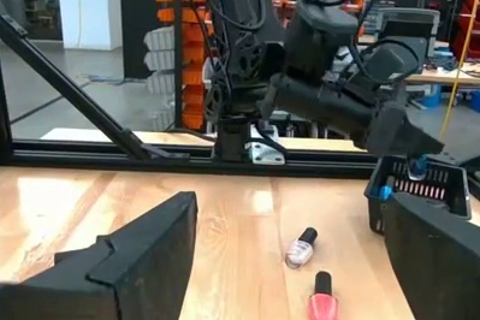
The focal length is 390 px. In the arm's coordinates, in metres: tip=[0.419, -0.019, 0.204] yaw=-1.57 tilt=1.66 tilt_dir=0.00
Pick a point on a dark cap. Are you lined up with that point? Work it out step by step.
Dark cap: at (308, 237)
Going straight down, the gripper lands: below the image
Offset right in the image ≈ 0.060 m
Offset up in the image ≈ 0.286 m
Image right, in the arm's axes = (cos(yaw), sin(yaw)) = (cos(-1.57), sin(-1.57)) = (0.001, -1.000)
Image up, in the arm's axes = (-sin(yaw), cos(yaw)) = (1.000, 0.001)
Move = offset right * image right + offset up * image up = 0.060 * (0.001, -1.000) + 0.286 * (1.000, 0.001) = (0.286, -0.060) m
New position = tip + move = (0.419, -0.019) + (0.286, -0.060) = (0.705, -0.079) m
Length of the move = sqrt(0.286^2 + (-0.060)^2) = 0.292 m
Lined up (within 0.02 m)? 0.292 >= 0.02, so no
